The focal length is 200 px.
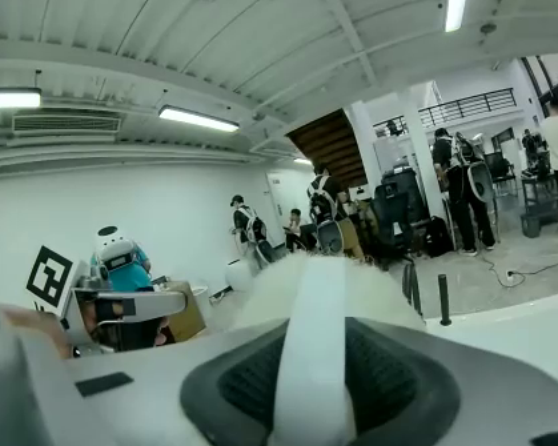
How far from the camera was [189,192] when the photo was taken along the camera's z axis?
3.507m

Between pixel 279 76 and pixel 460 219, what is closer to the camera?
pixel 460 219

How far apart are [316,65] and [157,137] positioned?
2.585m

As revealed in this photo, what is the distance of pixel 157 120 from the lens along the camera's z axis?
8.401 feet

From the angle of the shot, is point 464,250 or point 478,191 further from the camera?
point 464,250

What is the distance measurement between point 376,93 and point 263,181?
3247 millimetres

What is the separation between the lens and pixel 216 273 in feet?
11.800

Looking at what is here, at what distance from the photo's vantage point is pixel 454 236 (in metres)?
2.112

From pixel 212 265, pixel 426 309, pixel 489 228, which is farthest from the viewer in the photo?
pixel 212 265

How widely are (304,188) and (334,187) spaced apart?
3846 millimetres

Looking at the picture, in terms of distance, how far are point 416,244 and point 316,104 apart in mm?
2765

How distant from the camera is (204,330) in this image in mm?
2391

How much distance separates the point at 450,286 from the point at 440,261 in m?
0.657

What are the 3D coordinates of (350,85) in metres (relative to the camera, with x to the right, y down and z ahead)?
(1.030, -2.167, 2.650)

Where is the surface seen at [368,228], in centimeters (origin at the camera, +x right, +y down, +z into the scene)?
(131.4, 8.5, 279.6)

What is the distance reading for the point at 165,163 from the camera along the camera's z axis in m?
3.223

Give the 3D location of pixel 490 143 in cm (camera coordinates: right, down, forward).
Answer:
(801.8, -321.8, 484.3)

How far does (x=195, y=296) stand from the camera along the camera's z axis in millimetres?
2614

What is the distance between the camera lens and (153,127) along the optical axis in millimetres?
2676

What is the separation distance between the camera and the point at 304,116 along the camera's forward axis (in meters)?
3.183

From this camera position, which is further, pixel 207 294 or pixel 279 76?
pixel 207 294

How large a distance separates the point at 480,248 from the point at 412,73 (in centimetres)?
269.5

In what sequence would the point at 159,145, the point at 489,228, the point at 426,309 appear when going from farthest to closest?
the point at 159,145 > the point at 489,228 > the point at 426,309
